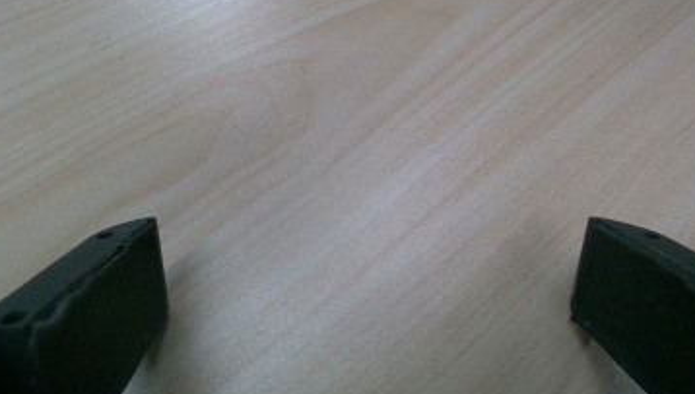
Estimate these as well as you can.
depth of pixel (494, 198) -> ~115 mm.
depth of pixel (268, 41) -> ~139 mm.
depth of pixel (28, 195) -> ~109 mm.
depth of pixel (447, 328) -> ~99 mm.
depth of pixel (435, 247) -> ~108 mm.
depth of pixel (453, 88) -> ~133 mm.
